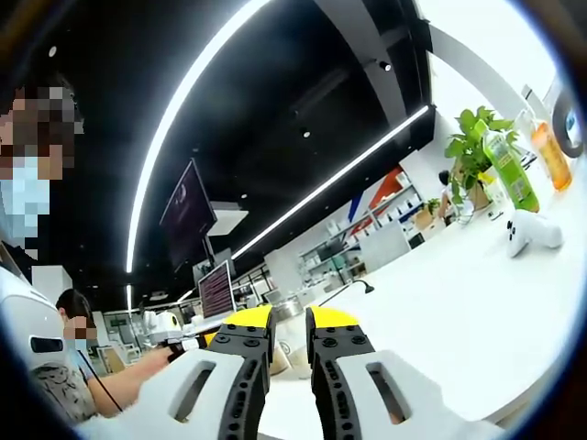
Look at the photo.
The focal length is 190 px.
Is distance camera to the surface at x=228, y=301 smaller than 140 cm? Yes.
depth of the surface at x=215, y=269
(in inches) Approx. 34.1 in.
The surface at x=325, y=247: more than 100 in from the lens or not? Yes.
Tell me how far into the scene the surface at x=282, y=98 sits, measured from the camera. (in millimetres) Approx. 2209 mm.
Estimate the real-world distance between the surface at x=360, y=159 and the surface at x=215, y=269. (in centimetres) Approx. 356.2 cm.
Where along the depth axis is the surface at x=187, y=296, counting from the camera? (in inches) Approx. 196.3 in.
